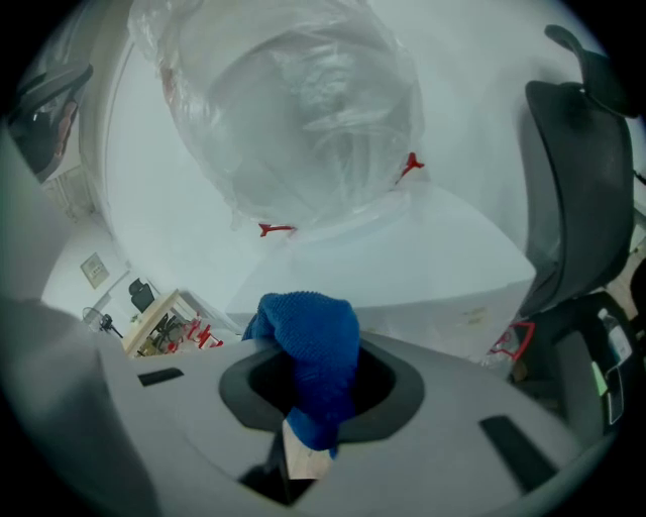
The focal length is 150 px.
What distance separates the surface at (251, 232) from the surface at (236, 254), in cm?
14.8 cm
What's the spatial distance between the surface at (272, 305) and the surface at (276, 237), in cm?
36.3 cm
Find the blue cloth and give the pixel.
(309, 332)
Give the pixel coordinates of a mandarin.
I can't see the mandarin here.
